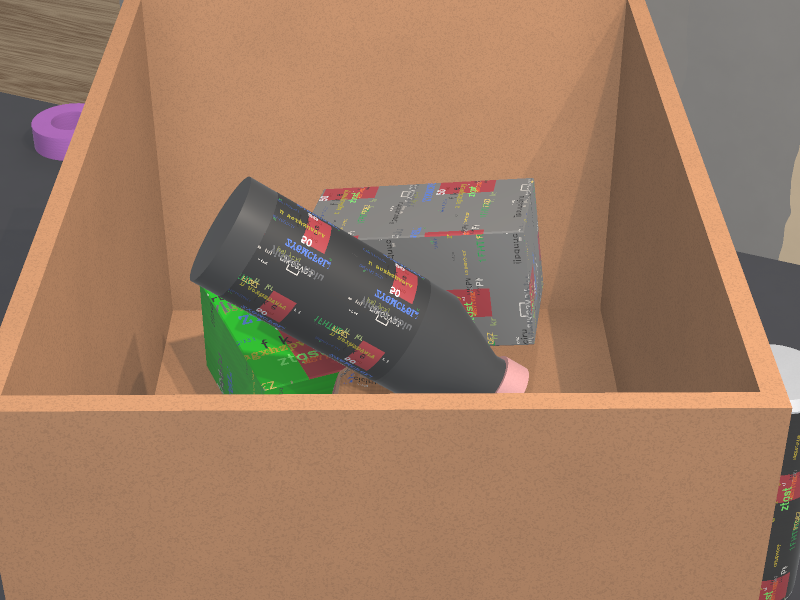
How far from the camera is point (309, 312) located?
2.392 feet

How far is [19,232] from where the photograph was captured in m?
1.088

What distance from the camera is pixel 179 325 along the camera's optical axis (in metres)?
0.984

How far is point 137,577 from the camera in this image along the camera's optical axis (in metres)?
0.599

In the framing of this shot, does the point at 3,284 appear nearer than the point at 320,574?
No

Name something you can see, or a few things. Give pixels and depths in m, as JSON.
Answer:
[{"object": "bottle", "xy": [346, 299], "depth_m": 0.729}]

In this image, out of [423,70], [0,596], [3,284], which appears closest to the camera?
[0,596]

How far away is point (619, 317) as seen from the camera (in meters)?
0.915

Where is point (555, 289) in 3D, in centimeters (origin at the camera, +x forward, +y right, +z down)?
(99.2, 10.1, -0.7)

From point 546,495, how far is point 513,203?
27.1 cm

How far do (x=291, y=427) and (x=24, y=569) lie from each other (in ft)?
0.421

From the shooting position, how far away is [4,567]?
1.955 ft

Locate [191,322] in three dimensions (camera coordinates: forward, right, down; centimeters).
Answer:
(98.7, -13.5, 1.5)

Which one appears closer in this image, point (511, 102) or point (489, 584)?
point (489, 584)

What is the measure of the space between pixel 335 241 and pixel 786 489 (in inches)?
9.69

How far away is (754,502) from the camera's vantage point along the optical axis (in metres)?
0.580

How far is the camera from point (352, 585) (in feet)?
1.976

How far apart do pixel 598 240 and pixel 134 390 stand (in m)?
0.313
